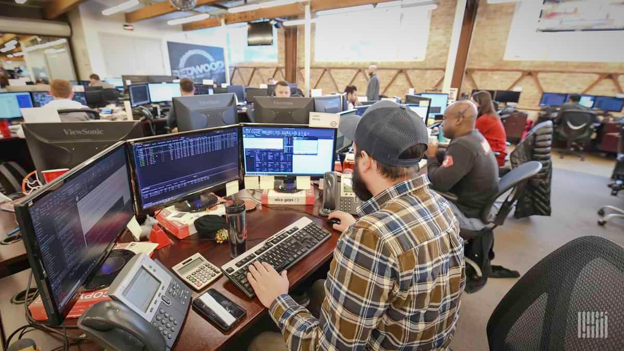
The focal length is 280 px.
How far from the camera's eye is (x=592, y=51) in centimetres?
608

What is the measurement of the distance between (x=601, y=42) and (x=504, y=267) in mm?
6737

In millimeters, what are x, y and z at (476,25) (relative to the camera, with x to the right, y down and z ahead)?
(4210, -3856, 7188)

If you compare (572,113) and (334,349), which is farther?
(572,113)

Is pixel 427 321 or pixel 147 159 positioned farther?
pixel 147 159

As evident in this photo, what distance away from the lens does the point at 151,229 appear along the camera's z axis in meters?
1.27

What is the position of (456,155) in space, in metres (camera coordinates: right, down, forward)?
(1.06, -0.15, 2.05)

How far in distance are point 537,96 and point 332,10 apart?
5.71 metres

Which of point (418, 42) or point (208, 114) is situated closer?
point (208, 114)

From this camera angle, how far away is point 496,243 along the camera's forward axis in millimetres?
2852

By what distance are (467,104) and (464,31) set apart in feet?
17.6

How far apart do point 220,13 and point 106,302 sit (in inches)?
413

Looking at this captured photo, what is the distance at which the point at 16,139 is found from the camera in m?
2.94

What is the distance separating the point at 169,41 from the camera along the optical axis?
958 centimetres

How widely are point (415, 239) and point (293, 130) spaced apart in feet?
3.39

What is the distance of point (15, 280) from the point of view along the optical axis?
1.08 meters

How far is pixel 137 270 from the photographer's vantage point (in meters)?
0.74

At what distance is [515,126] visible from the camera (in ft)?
21.1

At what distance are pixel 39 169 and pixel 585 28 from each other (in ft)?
30.0

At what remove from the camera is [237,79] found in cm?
1216

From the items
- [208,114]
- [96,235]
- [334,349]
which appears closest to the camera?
[334,349]

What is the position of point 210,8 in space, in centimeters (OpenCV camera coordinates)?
(-327, -540, 906)

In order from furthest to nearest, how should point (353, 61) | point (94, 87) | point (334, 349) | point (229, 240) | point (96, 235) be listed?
1. point (353, 61)
2. point (94, 87)
3. point (229, 240)
4. point (96, 235)
5. point (334, 349)
